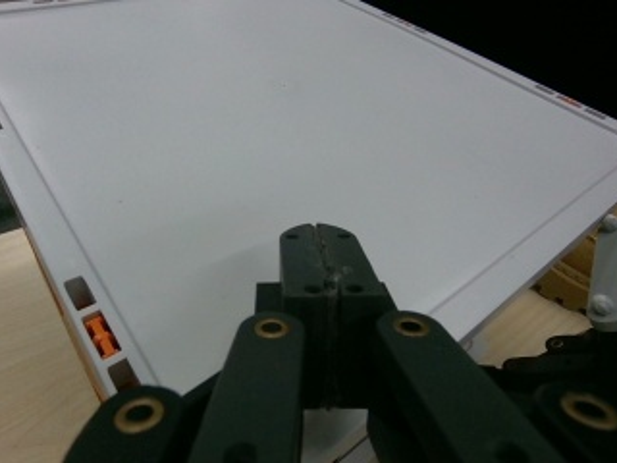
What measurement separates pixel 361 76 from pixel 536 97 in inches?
3.59

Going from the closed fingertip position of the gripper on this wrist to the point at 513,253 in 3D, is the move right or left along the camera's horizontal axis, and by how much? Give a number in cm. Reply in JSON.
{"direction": "right", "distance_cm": 5.4}

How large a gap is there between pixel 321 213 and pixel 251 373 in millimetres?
76

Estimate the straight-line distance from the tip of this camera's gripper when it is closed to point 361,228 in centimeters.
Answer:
1.9

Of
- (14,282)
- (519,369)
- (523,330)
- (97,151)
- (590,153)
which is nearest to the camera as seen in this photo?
(97,151)

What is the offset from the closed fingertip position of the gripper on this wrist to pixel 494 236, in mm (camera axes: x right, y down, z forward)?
(53, -6, 15)

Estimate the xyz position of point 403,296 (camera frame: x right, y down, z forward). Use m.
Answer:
(0.022, 0.015, 0.101)

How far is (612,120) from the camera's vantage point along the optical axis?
0.709 ft

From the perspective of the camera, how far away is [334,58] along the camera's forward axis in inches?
8.71

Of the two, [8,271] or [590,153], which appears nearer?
[590,153]

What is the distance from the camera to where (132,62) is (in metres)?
0.19

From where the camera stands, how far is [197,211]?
11.9 centimetres

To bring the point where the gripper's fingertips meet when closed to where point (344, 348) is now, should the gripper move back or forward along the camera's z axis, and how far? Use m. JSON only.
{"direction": "back", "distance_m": 0.037}

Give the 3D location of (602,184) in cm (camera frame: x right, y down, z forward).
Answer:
(11.4, -1.8, 16.9)

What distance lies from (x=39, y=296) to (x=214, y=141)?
21.2 cm

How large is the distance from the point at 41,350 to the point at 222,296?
0.23 metres

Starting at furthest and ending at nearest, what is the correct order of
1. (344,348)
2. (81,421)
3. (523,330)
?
(523,330)
(81,421)
(344,348)

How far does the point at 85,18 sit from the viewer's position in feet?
0.70

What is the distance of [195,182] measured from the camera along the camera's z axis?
13.2 cm

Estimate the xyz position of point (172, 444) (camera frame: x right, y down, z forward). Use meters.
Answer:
(-0.017, 0.027, 0.051)

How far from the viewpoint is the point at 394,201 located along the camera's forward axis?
0.461 ft

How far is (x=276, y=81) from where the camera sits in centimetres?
19.6

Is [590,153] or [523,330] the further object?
[523,330]

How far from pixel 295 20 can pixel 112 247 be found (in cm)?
20.5

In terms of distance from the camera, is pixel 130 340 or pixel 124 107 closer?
pixel 130 340

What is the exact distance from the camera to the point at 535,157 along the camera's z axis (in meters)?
0.18

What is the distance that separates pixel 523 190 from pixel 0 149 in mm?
176
